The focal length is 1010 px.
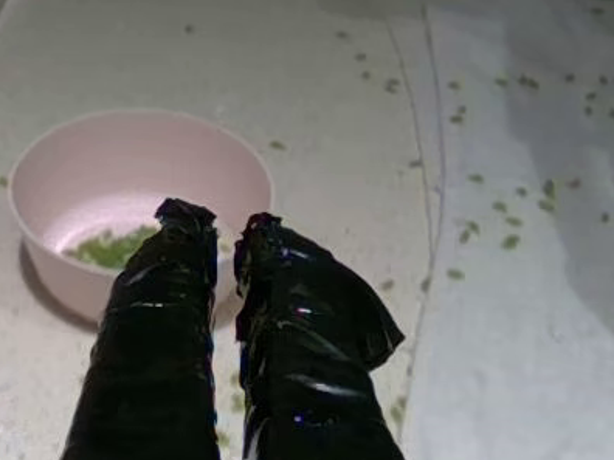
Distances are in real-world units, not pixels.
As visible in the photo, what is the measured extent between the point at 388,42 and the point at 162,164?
0.234 m

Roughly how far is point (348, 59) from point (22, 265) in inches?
10.89

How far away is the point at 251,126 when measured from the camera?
0.593 m

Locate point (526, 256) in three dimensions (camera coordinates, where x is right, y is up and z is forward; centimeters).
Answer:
(10.3, -1.5, 52.3)

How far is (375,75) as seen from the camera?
653 mm

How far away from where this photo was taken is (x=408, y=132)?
23.81 inches

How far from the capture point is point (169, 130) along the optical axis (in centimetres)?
49.8

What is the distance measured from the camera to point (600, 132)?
0.619 meters

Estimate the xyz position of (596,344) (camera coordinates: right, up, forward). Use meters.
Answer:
(0.125, -0.052, 0.479)

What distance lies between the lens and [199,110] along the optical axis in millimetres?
598

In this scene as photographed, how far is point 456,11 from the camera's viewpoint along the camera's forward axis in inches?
28.30

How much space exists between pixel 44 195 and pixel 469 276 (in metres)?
0.204

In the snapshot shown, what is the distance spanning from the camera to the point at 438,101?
63.4cm

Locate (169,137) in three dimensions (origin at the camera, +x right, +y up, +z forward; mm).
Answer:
(-67, 44, 499)

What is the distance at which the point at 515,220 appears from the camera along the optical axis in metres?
0.544
